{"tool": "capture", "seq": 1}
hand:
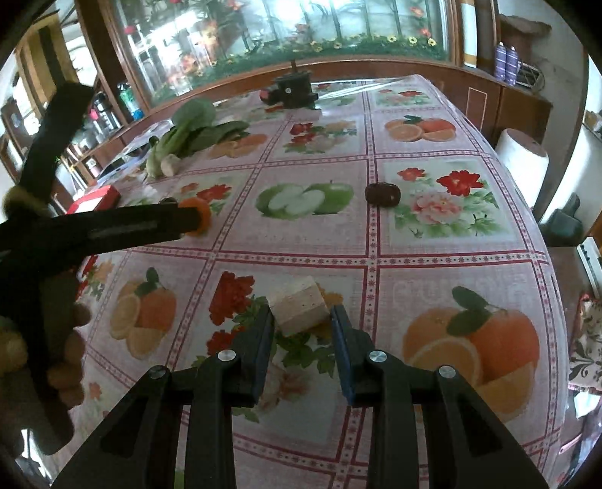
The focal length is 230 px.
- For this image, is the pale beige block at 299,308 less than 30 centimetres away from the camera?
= Yes.
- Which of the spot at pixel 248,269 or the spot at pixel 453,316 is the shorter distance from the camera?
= spot at pixel 453,316
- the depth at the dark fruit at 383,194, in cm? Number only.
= 16.1
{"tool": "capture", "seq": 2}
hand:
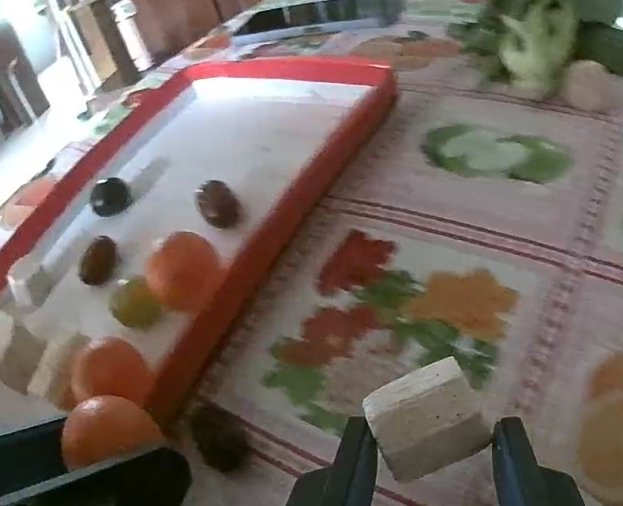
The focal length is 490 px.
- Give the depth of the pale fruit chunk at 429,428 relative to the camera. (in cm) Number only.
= 10.8
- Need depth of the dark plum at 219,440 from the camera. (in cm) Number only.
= 16.5
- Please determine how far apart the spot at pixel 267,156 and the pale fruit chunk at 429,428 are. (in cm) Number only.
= 22.3
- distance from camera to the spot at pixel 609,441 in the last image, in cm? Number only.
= 13.2
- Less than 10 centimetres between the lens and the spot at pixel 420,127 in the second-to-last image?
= No.
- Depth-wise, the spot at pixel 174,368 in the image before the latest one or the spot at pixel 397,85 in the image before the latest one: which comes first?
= spot at pixel 174,368 in the image before the latest one
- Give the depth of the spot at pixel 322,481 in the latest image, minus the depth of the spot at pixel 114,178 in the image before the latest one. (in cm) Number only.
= -29.5
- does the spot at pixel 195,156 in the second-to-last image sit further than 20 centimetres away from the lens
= Yes.
